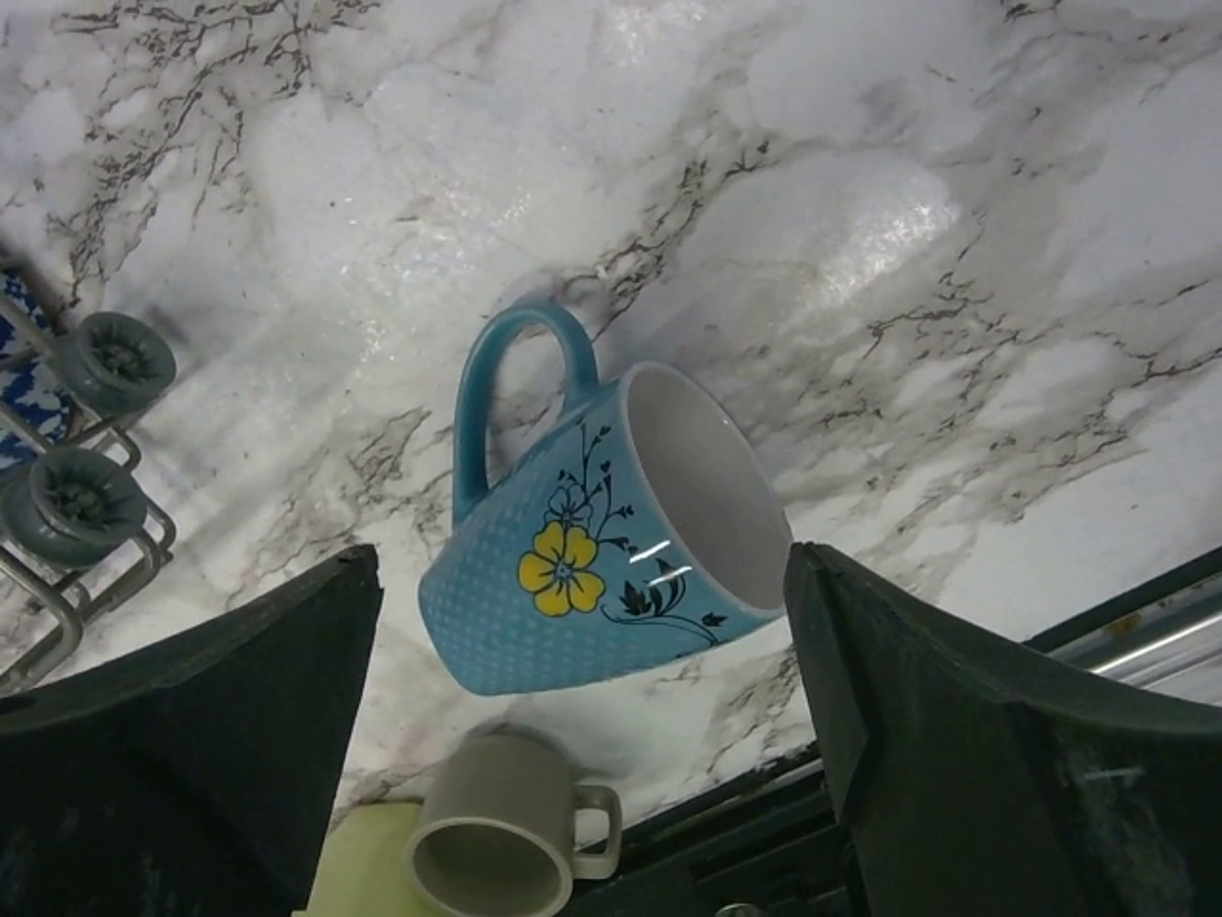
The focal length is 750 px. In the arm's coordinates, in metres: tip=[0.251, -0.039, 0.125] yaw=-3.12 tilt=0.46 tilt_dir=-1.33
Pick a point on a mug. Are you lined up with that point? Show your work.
Mug: at (625, 553)
Spot straight below the gripper: (610, 478)
Error right in the image ≈ 0.004 m
Error up in the image ≈ -0.017 m
Image right, in the arm's axes = (cos(yaw), sin(yaw)) = (cos(-3.12), sin(-3.12)) = (-1.000, -0.022)
Image up, in the arm's axes = (-sin(yaw), cos(yaw)) = (0.022, -1.000)
Move = error right × image right + error up × image up = 0.004 × (-1.000, -0.022) + (-0.017) × (0.022, -1.000) = (-0.004, 0.017) m
Target = tip + move = (0.251, -0.039) + (-0.004, 0.017) = (0.247, -0.022) m
Distance to move = √((-0.004)² + 0.017²) = 0.017 m
Lined up (within 0.02 m)? 0.017 < 0.02, so yes
